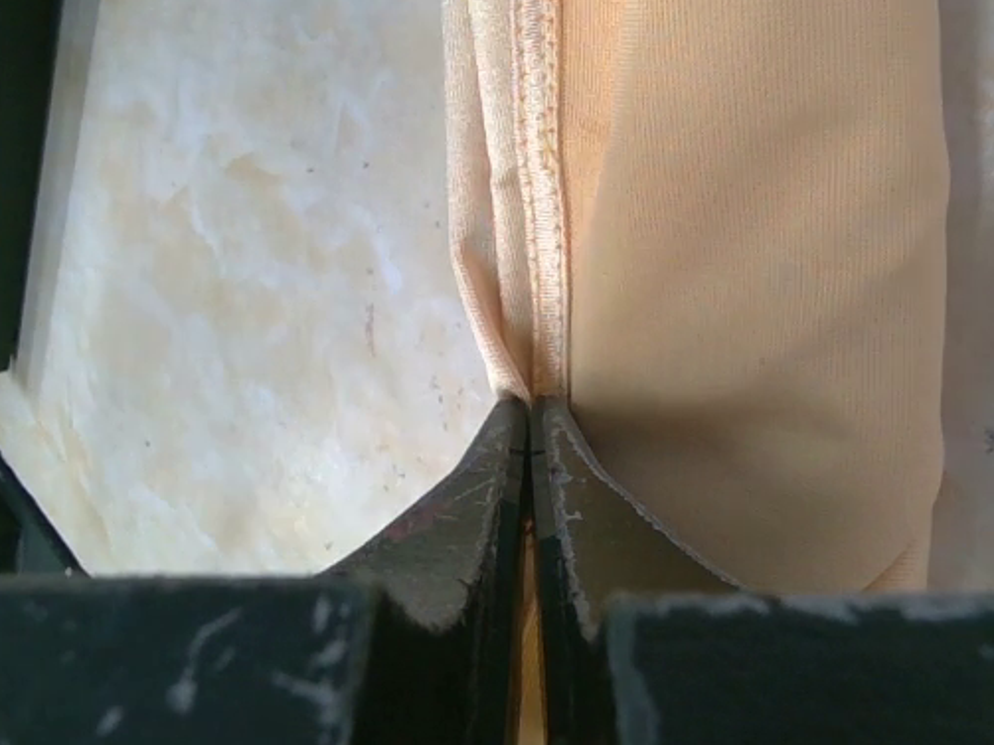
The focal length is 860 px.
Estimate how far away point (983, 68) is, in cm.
10.6
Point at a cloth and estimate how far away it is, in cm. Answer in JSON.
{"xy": [692, 6], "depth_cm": 12.0}
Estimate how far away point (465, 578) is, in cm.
7.6
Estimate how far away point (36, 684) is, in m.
0.031
